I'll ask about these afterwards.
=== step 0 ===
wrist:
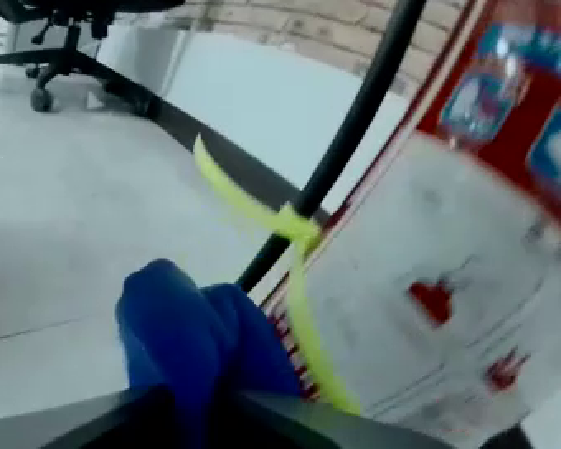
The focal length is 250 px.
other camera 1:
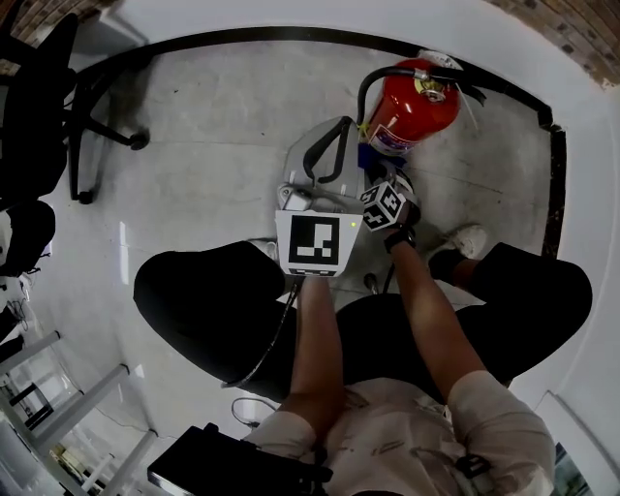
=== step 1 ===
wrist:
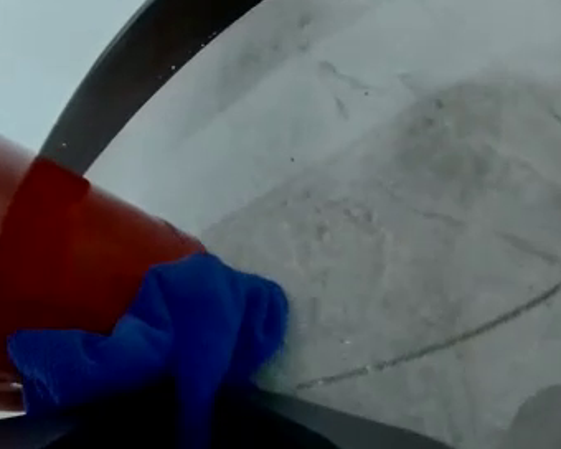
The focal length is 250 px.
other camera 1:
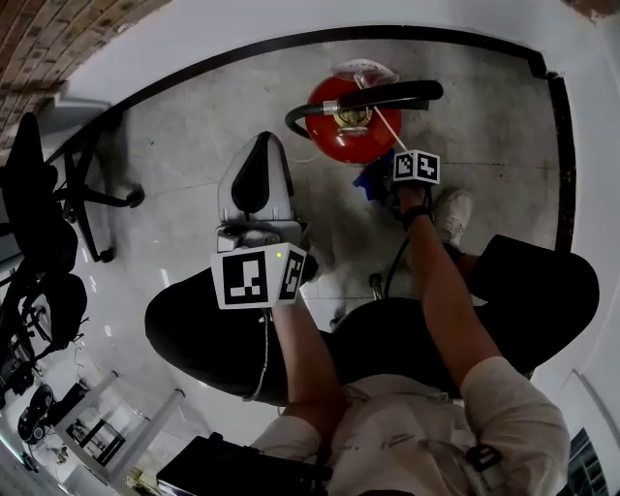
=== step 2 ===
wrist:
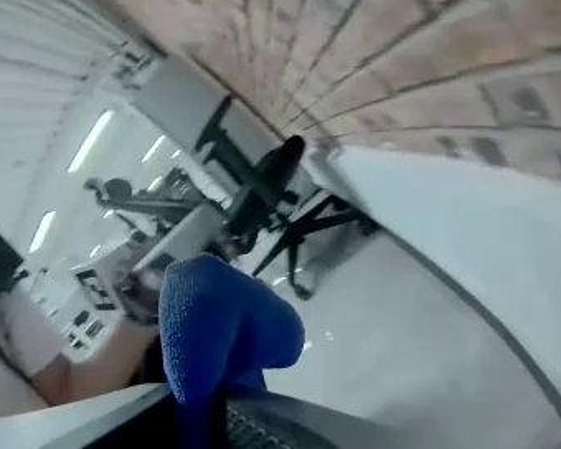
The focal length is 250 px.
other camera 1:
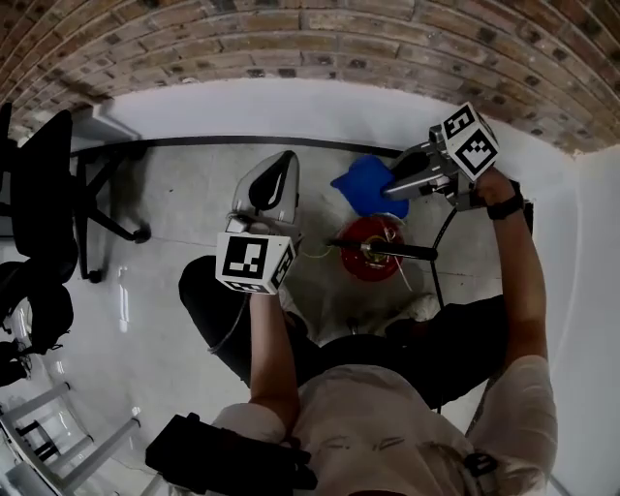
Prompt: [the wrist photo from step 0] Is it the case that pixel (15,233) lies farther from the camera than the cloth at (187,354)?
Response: yes

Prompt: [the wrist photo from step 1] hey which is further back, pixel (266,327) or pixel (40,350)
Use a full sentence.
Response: Out of pixel (266,327) and pixel (40,350), the one further from the camera is pixel (266,327).

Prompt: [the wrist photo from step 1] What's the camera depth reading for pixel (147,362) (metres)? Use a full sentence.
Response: The scene depth at pixel (147,362) is 0.079 metres.

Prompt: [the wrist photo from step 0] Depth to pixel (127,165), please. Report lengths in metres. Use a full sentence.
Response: The distance from the camera to pixel (127,165) comes out to 0.425 metres.

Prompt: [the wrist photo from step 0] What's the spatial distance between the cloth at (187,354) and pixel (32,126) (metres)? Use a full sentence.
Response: Pixel (32,126) lies at a distance from the cloth at (187,354) of about 0.631 metres.

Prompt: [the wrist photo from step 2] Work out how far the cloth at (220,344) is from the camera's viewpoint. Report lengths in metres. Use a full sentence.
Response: The cloth at (220,344) is at a depth of 0.092 metres.

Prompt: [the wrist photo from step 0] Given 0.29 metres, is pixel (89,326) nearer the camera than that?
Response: yes

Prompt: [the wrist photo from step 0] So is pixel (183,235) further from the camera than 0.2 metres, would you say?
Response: yes

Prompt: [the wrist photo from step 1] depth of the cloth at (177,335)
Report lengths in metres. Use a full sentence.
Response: The camera sees the cloth at (177,335) at a depth of 0.089 metres.

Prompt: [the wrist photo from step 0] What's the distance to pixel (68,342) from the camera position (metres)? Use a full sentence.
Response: Along the camera's viewing axis, pixel (68,342) is 0.132 metres out.

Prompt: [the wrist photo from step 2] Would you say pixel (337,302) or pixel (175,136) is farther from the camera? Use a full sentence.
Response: Between pixel (175,136) and pixel (337,302), the one that lies farther from the camera is pixel (175,136).

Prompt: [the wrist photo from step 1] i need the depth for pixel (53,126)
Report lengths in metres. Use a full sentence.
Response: Pixel (53,126) sits 0.274 metres from the camera.

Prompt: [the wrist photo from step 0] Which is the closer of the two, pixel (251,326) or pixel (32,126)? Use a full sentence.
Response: In the comparison between pixel (251,326) and pixel (32,126), the closer to the camera is pixel (251,326).

